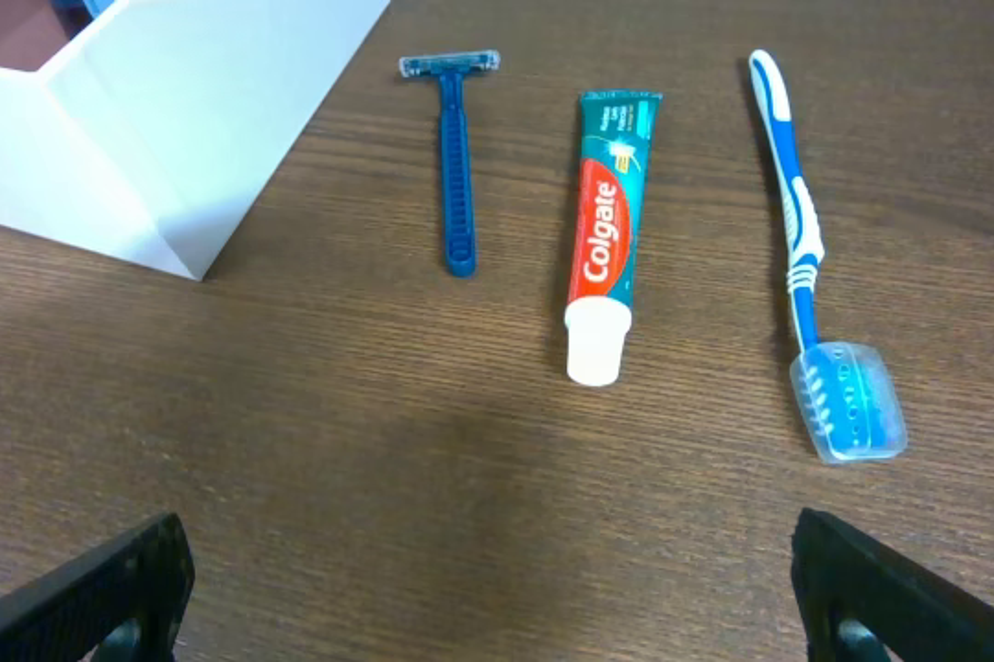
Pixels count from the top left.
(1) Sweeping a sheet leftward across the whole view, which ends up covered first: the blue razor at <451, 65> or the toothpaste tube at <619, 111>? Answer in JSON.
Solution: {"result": "the toothpaste tube"}
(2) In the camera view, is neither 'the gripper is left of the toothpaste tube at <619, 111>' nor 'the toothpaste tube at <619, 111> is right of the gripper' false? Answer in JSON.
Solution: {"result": "yes"}
